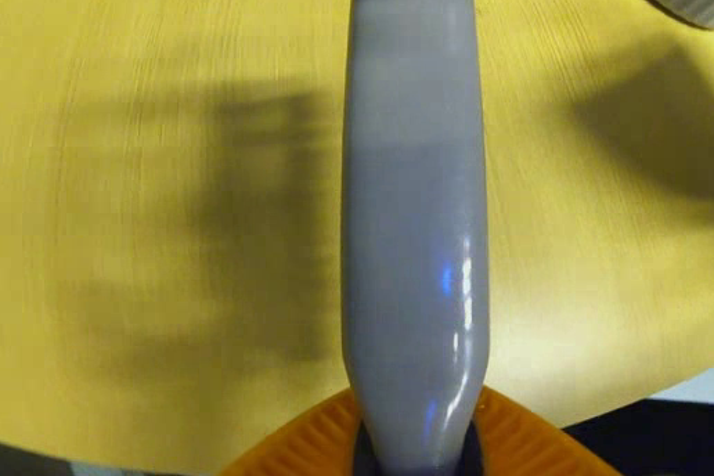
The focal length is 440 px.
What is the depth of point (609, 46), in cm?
30.7
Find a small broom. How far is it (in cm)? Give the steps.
Location: (414, 208)
Edges: (343, 323), (489, 323)
Size in the image = 489 - 343 = 146 px
Actual size ≈ 3.6 cm
Distance from the camera = focal length * actual size / size in the image = 440 * 3.6 / 146 = 10.8 cm
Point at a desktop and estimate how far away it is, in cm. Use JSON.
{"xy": [116, 166], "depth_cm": 21.5}
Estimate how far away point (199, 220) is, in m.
0.22
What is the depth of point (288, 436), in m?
0.10
